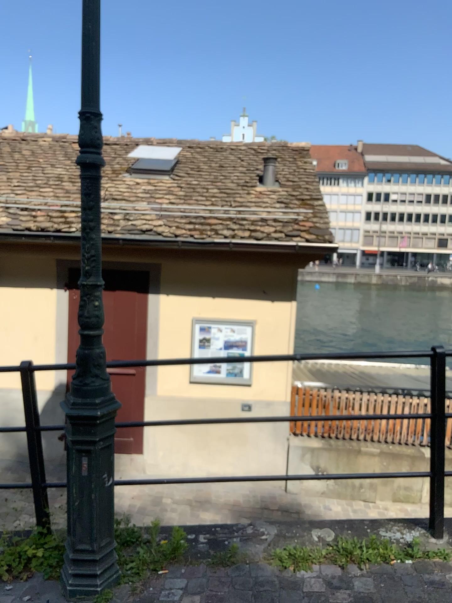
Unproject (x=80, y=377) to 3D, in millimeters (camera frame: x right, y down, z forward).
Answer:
(-620, 325, 2148)

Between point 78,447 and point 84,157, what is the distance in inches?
46.9

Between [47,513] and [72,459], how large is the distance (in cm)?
70

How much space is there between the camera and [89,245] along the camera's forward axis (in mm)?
2092

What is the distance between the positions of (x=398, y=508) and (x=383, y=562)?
1.42 ft

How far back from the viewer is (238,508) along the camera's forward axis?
9.33ft

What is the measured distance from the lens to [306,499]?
114 inches

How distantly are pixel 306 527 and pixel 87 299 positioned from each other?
164cm

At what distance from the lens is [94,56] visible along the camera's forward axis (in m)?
1.87

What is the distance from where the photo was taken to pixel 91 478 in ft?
7.21

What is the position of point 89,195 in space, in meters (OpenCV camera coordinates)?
(-0.54, -0.41, 2.02)

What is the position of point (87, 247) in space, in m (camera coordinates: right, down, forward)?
(-0.57, -0.21, 2.09)

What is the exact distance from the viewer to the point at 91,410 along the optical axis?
216 cm

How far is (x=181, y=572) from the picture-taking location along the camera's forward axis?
238cm

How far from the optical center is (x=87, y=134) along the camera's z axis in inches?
79.8

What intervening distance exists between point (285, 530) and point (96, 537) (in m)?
0.97

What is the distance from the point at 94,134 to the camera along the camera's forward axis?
1.97 metres
